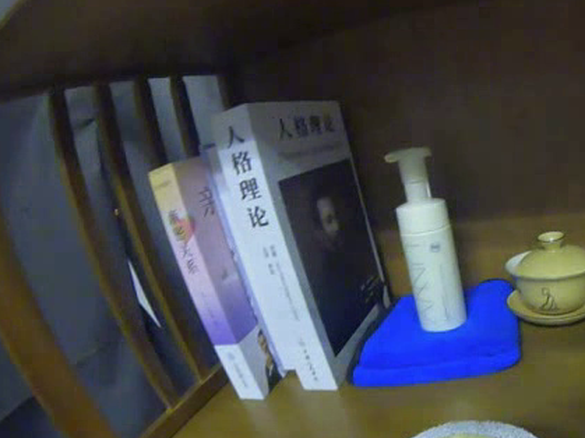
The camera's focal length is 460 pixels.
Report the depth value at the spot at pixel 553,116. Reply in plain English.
It's 15 inches away.
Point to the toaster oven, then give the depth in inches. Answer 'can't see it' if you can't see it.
can't see it
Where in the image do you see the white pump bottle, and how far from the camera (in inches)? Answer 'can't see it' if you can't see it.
430,247, 14 inches
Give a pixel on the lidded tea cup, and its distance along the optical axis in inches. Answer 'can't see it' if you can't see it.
553,278, 13 inches
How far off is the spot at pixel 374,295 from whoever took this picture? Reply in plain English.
Approximately 18 inches.
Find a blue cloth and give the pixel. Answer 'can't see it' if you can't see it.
441,348
